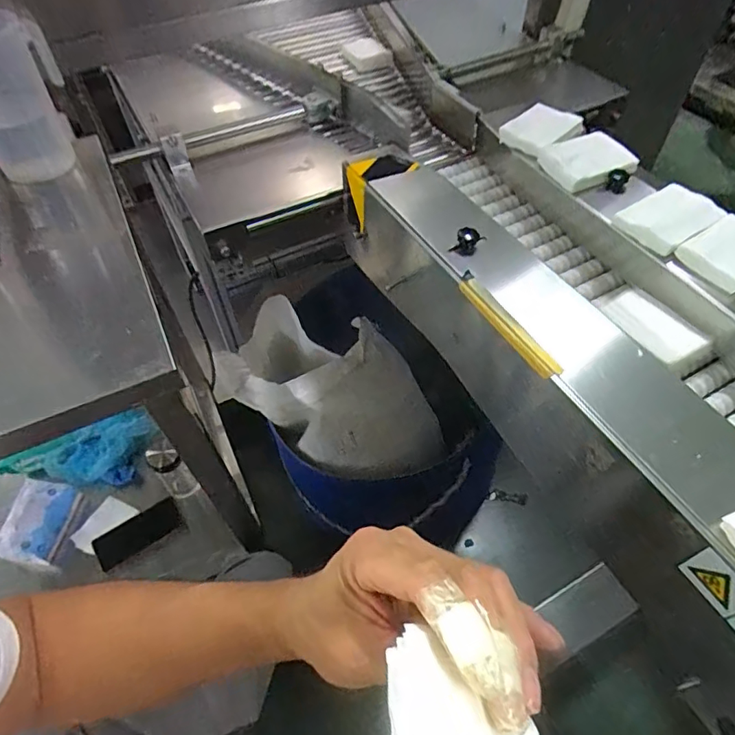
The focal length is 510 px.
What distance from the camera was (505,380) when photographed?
1101 mm

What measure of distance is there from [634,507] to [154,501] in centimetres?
99.6

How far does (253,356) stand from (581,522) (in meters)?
0.818

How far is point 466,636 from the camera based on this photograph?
0.692ft

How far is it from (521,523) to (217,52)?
1.212 metres

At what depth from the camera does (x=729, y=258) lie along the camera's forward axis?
0.518 metres

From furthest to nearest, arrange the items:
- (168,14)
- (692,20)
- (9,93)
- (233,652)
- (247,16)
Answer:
(692,20) > (247,16) > (168,14) > (9,93) > (233,652)

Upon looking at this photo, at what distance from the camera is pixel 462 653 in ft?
0.681

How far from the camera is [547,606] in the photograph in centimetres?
108.7

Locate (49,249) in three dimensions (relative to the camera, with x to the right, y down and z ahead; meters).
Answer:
(-0.374, -0.139, 0.596)

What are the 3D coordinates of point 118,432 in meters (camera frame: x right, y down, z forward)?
(-0.500, 0.130, 1.017)

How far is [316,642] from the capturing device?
27.4 cm

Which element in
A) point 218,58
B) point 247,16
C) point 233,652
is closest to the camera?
point 233,652

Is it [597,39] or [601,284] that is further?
[597,39]

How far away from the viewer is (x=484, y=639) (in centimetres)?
21.1

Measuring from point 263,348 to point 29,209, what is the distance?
0.462 metres

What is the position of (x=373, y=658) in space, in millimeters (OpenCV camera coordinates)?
(3, 146, 253)

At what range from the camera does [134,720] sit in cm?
53.3

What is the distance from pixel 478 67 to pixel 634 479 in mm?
883

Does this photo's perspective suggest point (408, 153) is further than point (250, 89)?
No

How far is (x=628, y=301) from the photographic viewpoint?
574 millimetres

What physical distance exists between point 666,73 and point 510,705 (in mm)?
1493

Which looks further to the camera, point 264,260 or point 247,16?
point 264,260
